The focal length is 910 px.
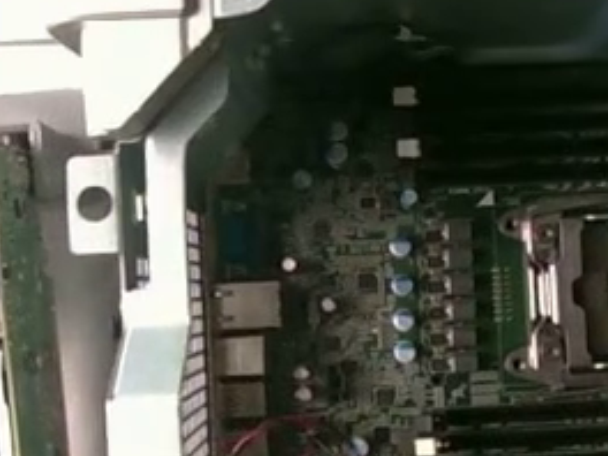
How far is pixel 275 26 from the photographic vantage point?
0.294m

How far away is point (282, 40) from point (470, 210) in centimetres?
10.5

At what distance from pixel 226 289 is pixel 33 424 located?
0.081 metres

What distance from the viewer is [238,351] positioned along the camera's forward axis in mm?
334

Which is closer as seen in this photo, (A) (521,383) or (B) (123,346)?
(B) (123,346)

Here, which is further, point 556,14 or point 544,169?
point 544,169

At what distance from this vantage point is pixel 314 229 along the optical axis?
363mm

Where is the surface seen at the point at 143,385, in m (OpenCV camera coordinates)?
(-0.037, 0.037, 0.215)

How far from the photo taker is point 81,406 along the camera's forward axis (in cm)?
38.0

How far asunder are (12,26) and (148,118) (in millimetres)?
56

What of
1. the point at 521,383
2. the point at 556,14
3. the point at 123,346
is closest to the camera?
the point at 123,346

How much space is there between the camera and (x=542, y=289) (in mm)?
348

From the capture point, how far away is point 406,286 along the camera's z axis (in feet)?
1.150

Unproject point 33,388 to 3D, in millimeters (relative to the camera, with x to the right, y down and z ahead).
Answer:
(-93, 56, 323)

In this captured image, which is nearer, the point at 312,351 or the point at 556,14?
the point at 556,14

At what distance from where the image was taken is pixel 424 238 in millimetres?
358

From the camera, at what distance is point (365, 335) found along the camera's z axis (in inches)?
14.11

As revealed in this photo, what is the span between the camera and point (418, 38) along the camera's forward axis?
32.1 centimetres

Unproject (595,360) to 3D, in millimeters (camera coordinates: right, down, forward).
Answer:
(115, 52, 346)

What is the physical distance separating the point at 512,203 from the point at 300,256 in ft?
0.285

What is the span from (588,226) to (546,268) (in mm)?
24

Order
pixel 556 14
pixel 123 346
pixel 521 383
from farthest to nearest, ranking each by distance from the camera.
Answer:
1. pixel 521 383
2. pixel 556 14
3. pixel 123 346

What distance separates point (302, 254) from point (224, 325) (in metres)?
0.048
